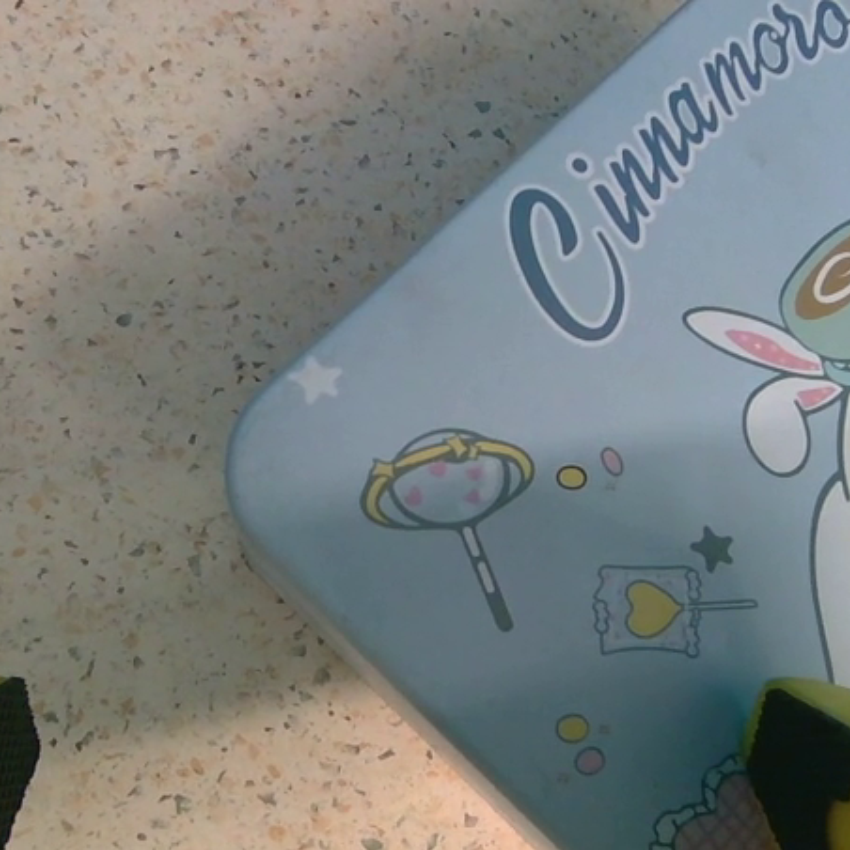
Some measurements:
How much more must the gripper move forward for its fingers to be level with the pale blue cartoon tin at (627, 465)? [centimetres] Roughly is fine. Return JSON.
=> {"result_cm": 2}
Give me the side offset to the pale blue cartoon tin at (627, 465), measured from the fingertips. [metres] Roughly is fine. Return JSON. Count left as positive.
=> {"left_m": -0.03}
